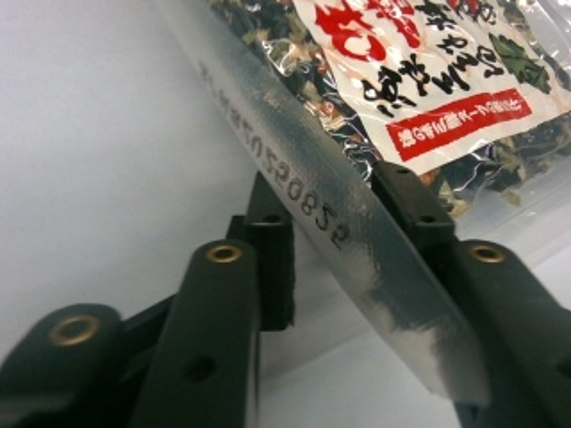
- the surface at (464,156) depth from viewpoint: 12.7 cm
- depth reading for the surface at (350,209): 7.8 cm
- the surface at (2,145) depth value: 9.8 cm
